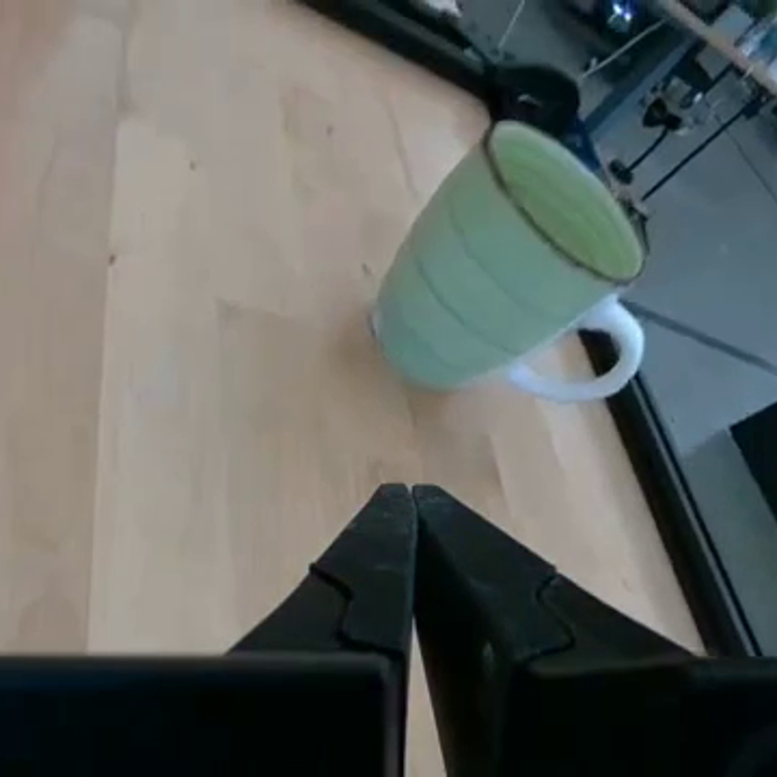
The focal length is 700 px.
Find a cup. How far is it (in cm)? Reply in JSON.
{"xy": [519, 255], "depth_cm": 26.4}
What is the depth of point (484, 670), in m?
0.068
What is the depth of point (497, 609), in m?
0.066
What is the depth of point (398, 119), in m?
0.480
